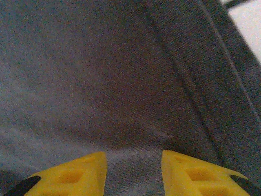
The direct distance between the t-shirt at (102, 73) and point (88, 115) works out to 31 mm.
The direct distance between point (208, 42) and point (28, 161) works out to 169 mm.
The direct distance between point (15, 47) and point (176, 109) works out to 125 mm.
The direct distance between point (162, 94) and point (129, 89) works out to 19 mm.
The range from the camera to the t-shirt at (102, 73) is 98 mm.
Point (15, 47) is farther from the camera than point (176, 109) by 33 mm.
From the viewpoint of this photo, point (28, 161) is 145 mm away.
